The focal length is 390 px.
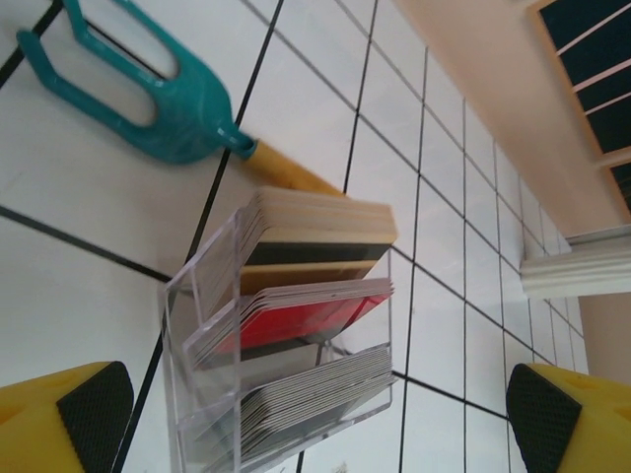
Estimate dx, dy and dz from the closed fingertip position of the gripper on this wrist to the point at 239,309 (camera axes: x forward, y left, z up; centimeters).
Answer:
(4.9, 2.9, 0.8)

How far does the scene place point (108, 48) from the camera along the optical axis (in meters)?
0.183

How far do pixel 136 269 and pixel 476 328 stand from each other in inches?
14.12

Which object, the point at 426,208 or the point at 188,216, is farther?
the point at 426,208

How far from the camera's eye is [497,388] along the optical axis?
16.48 inches

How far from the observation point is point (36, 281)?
0.148 meters

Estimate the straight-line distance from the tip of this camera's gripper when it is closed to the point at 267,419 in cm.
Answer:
6.2

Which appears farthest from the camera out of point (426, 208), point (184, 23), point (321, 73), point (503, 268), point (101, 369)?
point (503, 268)

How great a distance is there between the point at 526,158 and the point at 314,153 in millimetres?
530

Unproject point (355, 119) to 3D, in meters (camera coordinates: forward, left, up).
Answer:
(0.333, -0.036, 0.102)

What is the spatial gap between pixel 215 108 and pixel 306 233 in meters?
0.109

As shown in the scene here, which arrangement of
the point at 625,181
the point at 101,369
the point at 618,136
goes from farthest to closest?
1. the point at 625,181
2. the point at 618,136
3. the point at 101,369

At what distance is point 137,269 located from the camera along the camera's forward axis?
0.176 meters

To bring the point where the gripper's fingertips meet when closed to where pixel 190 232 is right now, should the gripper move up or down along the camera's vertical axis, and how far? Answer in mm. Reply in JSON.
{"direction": "up", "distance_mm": 38}

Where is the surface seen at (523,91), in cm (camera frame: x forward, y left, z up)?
(55.2, -29.9, 21.1)

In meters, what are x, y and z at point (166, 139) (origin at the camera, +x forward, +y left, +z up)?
(0.194, 0.074, 0.050)

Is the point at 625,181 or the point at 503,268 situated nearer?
the point at 503,268

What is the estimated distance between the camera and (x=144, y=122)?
192 mm

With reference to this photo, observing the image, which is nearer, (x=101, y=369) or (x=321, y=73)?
(x=101, y=369)

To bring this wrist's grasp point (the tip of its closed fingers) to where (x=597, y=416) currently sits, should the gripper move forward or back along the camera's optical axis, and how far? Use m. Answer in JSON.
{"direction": "back", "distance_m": 0.028}

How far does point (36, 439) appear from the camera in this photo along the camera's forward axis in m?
0.064

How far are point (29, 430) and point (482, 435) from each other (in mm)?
408

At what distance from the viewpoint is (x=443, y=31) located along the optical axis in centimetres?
48.6

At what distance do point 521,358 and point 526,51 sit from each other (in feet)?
1.296

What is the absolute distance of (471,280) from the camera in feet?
1.413

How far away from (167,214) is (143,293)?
0.133 feet

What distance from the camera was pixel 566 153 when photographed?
2.120ft
